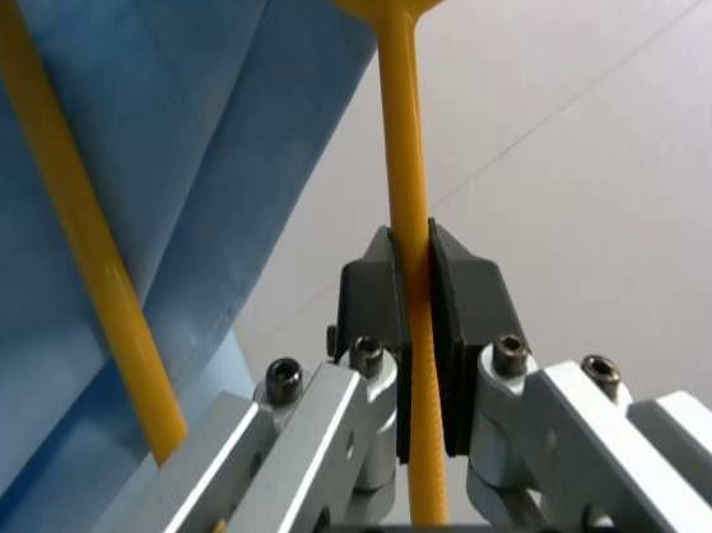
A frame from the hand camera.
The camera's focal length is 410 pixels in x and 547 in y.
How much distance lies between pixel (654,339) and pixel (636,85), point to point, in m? 0.300
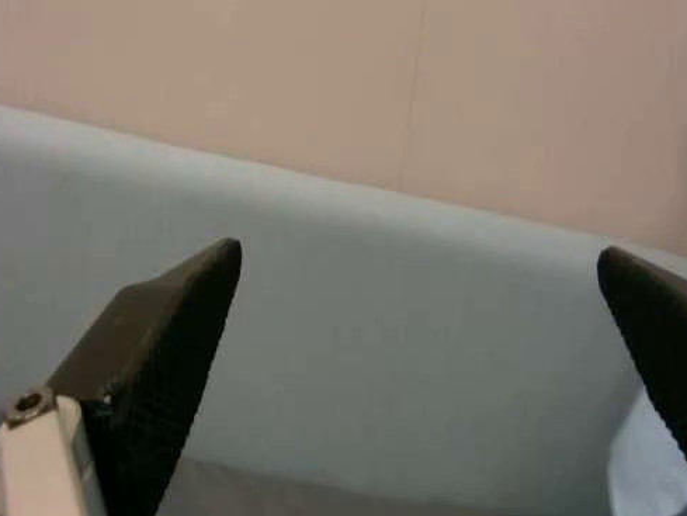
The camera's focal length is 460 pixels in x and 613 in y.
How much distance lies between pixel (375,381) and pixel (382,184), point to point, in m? 0.248
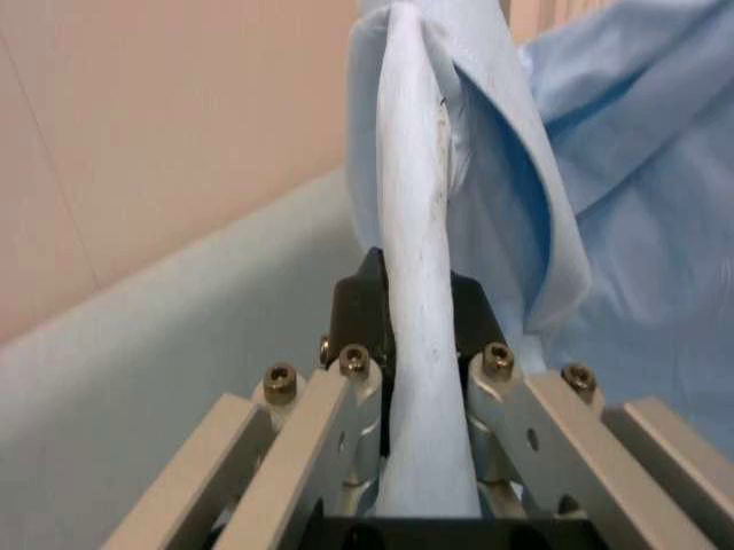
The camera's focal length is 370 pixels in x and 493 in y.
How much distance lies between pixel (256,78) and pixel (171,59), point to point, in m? 0.117
